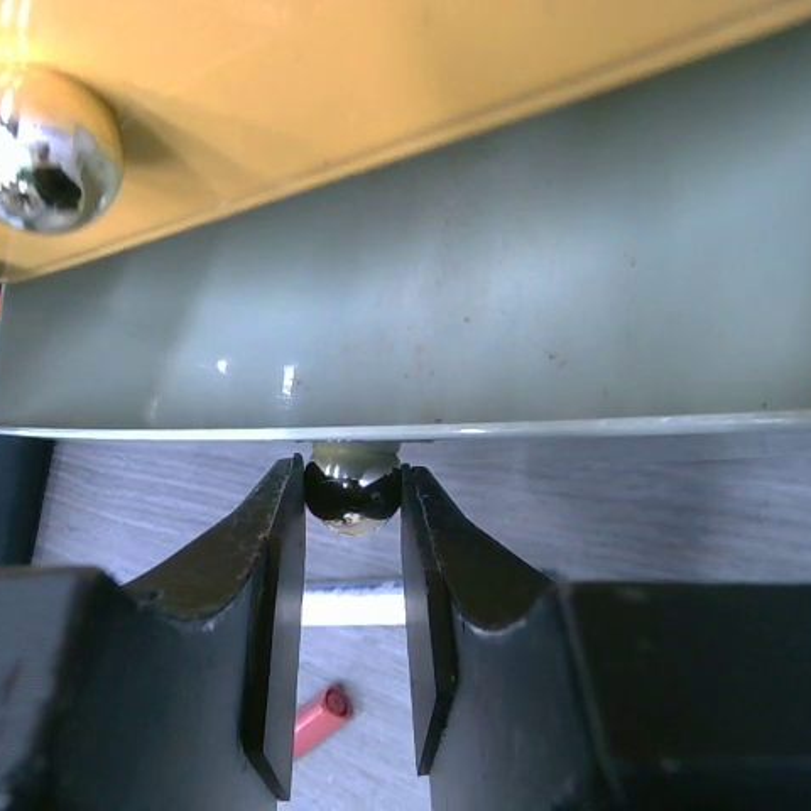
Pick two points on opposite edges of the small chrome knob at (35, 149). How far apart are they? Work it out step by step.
Actual span ≈ 2.1 cm
Endpoints: (35, 66), (35, 230)
Apparent span = 230 - 66 = 164 px
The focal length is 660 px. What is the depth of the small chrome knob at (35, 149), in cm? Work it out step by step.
Depth = focal length · actual span / apparent span = 660 · 2.1 / 164 = 8.5 cm
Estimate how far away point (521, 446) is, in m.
0.19
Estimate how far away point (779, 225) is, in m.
0.14
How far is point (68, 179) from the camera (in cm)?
8.8
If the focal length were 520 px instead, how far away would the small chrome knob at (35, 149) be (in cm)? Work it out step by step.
Depth = focal length · actual span / apparent span = 520 · 2.1 / 164 = 6.7 cm
